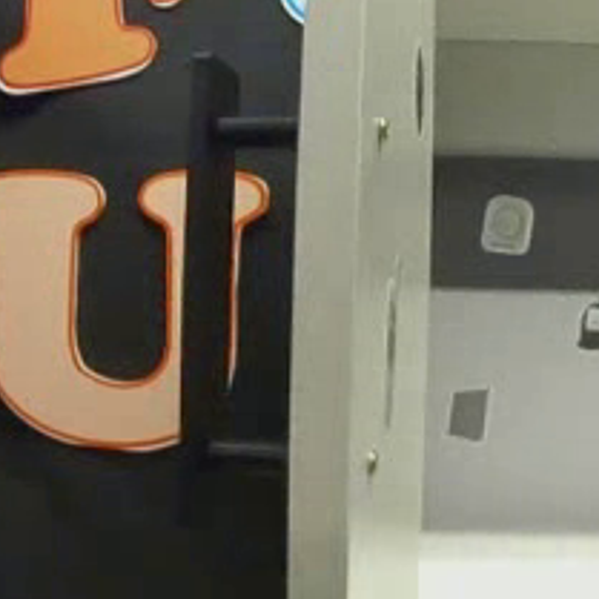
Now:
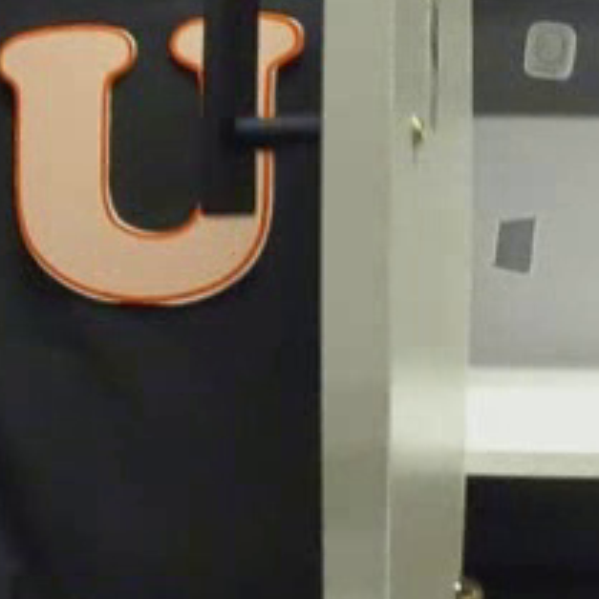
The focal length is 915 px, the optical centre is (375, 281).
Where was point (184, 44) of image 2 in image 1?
[153, 198]
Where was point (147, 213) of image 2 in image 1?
[112, 361]
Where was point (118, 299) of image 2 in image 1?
[84, 442]
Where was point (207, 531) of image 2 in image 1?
out of view
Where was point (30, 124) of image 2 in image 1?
out of view
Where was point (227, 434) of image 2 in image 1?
[187, 573]
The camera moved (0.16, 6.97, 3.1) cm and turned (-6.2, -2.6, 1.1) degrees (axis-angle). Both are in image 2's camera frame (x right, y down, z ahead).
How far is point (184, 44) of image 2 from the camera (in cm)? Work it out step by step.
Match in image 1: (153, 198)
Lens distortion: too large to triangulate
Estimated depth ≈ 84.2 cm
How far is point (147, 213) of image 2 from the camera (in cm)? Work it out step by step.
Match in image 1: (112, 361)
Lens distortion: too large to triangulate
Estimated depth ≈ 84.7 cm
